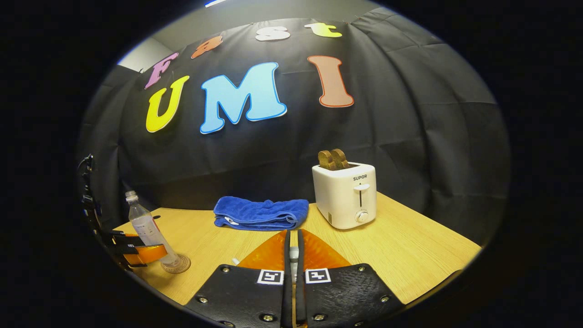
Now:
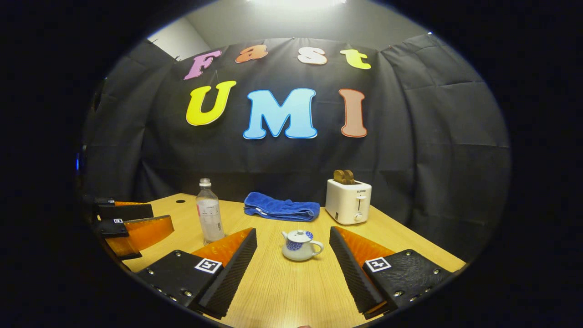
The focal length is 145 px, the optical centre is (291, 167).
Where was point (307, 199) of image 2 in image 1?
[292, 195]
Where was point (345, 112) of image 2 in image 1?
[320, 80]
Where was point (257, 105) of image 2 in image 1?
[211, 94]
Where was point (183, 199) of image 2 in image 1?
[159, 214]
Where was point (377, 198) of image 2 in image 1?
[384, 181]
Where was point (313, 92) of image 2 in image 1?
[275, 64]
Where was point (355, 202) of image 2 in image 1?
[353, 196]
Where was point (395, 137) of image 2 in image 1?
[390, 102]
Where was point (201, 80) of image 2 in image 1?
[159, 85]
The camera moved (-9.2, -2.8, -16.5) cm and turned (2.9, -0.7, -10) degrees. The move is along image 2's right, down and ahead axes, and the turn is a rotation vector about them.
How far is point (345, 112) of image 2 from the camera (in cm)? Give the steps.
Match in image 1: (320, 80)
Lens distortion: too large to triangulate
Depth by eye ≈ 67.8 cm
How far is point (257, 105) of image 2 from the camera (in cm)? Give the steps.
Match in image 1: (211, 94)
Lens distortion: too large to triangulate
Depth by eye ≈ 65.5 cm
